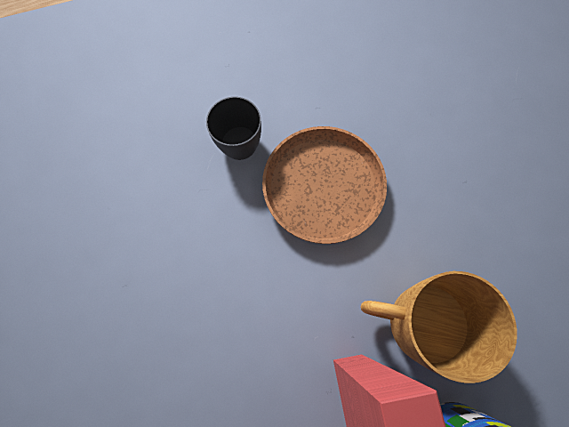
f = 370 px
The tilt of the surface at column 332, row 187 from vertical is 90°.
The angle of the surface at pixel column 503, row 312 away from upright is 2°.
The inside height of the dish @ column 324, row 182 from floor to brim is 1.4 centimetres.
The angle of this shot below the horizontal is 74°.
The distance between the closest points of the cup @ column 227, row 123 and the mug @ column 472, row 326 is 17.5 centimetres.
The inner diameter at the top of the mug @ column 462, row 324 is 7.6 centimetres.
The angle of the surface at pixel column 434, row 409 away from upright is 89°.
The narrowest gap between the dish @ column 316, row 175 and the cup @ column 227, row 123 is 1.6 centimetres.
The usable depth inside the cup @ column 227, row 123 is 4.5 centimetres.
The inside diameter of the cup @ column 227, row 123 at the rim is 4.9 centimetres.
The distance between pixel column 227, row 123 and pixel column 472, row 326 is 30.5 centimetres.
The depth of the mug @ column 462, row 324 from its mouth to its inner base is 6.6 centimetres.
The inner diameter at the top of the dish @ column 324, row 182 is 11.6 centimetres.
